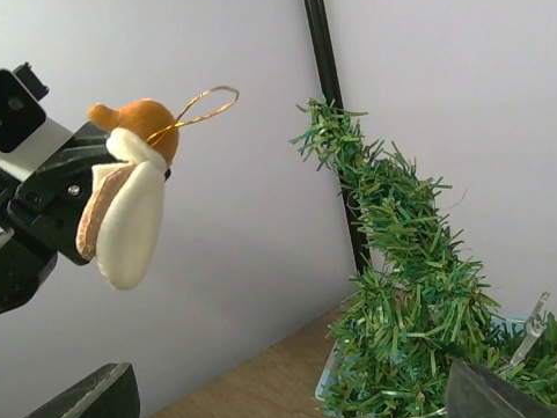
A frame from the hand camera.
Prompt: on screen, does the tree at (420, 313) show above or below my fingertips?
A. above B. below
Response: A. above

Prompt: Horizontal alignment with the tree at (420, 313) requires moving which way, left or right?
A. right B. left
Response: A. right

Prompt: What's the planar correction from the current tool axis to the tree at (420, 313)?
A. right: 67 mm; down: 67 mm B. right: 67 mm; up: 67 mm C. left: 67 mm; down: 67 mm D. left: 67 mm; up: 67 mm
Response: A. right: 67 mm; down: 67 mm

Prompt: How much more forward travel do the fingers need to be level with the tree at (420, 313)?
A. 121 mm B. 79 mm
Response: A. 121 mm

